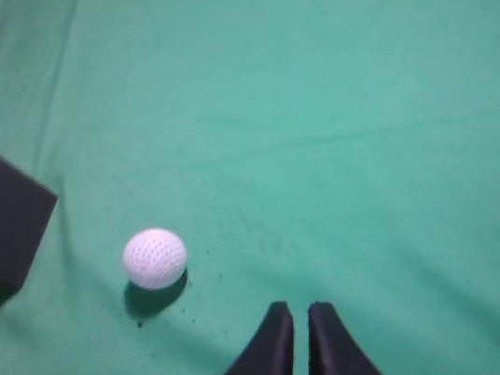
Is the ball located at [155, 258] within 0.05 m of the gripper's line of approach?
1. Yes 2. No
2.
Say the depth of the ball located at [155, 258].
1. 0.163 m 2. 0.286 m
2.
